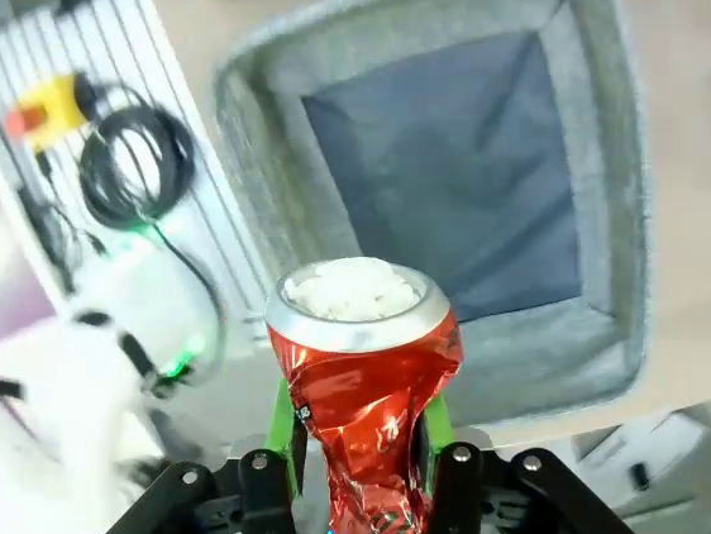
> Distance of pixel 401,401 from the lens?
about 116 millimeters
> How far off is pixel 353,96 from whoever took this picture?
about 288 millimeters
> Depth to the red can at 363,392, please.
about 114 millimeters
